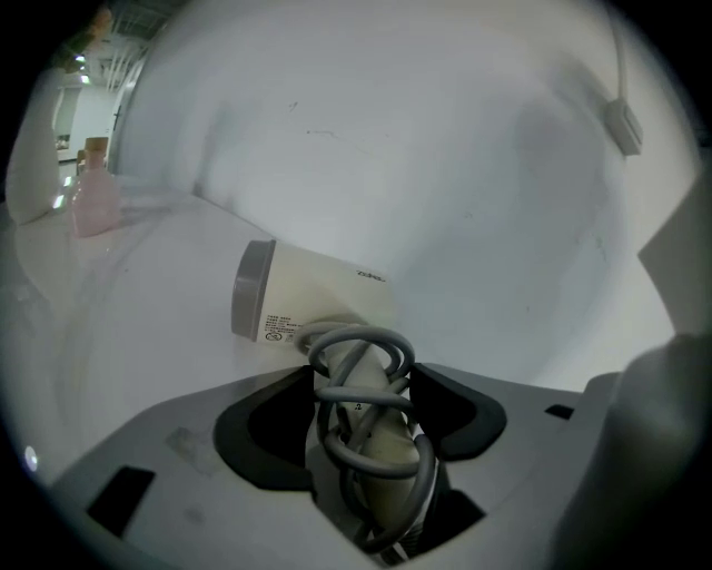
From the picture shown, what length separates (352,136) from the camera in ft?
0.62

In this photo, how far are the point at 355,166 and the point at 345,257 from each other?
13.2cm

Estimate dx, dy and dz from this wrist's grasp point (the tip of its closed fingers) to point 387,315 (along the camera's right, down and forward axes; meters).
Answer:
(0.012, -0.032, 0.003)

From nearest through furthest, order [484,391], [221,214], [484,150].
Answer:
[484,391], [484,150], [221,214]

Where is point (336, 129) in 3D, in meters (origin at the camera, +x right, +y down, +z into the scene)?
(-0.033, -0.222, 0.191)

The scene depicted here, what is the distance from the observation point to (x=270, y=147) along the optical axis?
218mm

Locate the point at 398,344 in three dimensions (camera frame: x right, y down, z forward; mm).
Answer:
(21, 32, 83)

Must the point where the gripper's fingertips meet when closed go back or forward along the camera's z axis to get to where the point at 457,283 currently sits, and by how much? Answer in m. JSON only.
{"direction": "forward", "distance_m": 0.115}

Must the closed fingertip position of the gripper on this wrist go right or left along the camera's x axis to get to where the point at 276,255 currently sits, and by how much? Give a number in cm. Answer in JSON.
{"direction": "left", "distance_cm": 5.7}

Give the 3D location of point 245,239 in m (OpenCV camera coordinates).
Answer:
(-0.163, -0.063, 0.211)

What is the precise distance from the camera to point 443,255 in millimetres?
218

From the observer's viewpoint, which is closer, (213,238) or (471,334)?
(213,238)

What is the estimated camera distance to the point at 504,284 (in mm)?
206

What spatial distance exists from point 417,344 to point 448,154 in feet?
0.92

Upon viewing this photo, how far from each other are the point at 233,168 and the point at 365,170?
0.884 ft

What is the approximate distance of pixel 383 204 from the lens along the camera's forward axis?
21.5 centimetres

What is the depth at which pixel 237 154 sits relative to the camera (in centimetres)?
23.4

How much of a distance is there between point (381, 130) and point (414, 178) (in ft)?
0.27

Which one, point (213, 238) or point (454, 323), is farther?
point (454, 323)

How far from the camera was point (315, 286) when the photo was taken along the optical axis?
0.10 metres

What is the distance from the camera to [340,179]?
8.51 inches

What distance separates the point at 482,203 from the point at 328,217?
0.22 metres

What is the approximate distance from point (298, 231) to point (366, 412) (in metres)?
0.26

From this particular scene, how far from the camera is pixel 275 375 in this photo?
2.77 inches

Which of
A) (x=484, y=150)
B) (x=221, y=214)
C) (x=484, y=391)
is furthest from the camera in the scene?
(x=221, y=214)

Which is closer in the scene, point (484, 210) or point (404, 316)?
point (484, 210)

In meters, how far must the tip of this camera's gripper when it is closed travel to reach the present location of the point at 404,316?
0.16
